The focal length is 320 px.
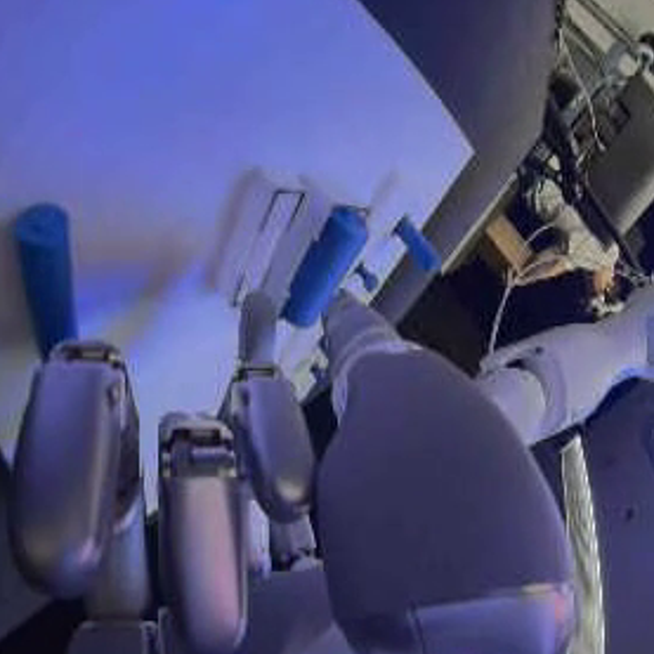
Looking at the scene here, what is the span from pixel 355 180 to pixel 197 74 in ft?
0.384

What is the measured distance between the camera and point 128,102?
6.9 cm

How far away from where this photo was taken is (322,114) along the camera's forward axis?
0.423ft

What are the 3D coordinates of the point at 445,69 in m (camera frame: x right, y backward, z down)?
(0.072, -0.169, -0.129)

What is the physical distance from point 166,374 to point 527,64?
388mm

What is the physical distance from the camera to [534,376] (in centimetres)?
35.1

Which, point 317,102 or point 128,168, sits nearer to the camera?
point 128,168

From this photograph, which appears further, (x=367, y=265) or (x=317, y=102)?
(x=367, y=265)

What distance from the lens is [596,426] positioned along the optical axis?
83.43 inches

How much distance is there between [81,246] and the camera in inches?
3.24

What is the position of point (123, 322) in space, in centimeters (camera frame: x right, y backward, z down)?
(-8.3, -11.6, -0.4)

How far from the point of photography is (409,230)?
0.261 m

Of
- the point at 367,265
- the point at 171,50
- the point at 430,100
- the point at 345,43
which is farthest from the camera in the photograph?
the point at 367,265

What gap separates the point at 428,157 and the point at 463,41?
0.082 m

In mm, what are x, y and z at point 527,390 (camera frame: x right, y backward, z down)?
(243, -337, 55)

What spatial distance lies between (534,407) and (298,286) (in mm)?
325

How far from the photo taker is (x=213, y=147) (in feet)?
0.332

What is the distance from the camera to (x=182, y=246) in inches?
4.67

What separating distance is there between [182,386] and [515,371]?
36.9 cm

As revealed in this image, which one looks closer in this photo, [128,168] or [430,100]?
[128,168]

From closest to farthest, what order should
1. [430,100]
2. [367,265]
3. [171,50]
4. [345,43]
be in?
[171,50] < [345,43] < [430,100] < [367,265]

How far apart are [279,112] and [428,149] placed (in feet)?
0.510

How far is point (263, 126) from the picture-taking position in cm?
11.1
